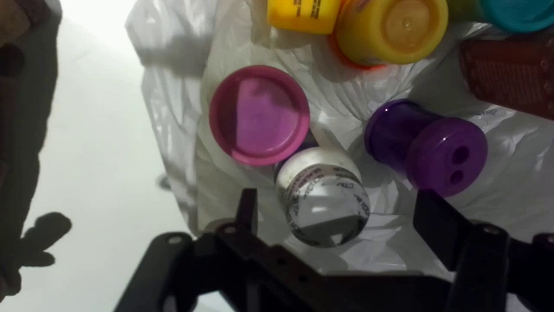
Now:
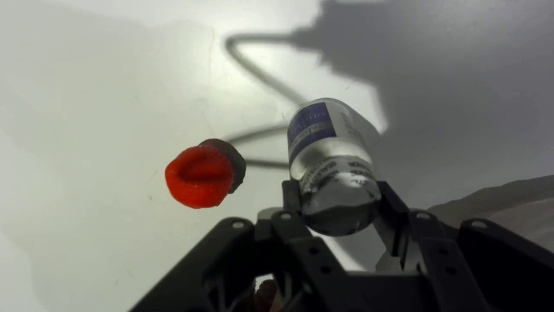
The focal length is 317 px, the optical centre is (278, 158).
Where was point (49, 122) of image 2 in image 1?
out of view
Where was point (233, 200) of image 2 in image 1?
out of view
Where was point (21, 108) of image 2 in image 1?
out of view
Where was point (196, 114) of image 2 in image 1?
out of view
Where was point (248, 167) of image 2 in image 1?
out of view
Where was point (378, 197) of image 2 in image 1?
on the gripper
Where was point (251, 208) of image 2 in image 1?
out of view
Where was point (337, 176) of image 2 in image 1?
moved
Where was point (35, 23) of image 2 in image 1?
out of view
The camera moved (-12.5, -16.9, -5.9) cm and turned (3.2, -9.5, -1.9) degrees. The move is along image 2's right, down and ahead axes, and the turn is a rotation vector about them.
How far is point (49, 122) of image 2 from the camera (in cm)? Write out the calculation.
Match in image 1: out of view, so can't triangulate
Estimated depth ≈ 24.5 cm
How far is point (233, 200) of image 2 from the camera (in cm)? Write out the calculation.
Match in image 1: out of view, so can't triangulate
Estimated depth ≈ 25.3 cm
